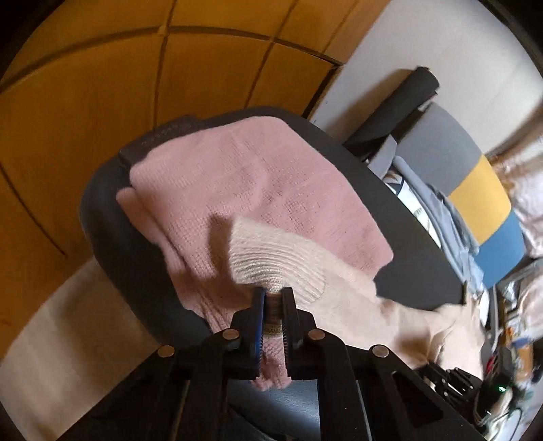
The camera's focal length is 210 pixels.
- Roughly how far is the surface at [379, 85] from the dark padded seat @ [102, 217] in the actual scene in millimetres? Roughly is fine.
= 1381
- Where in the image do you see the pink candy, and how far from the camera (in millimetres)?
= pink candy not found
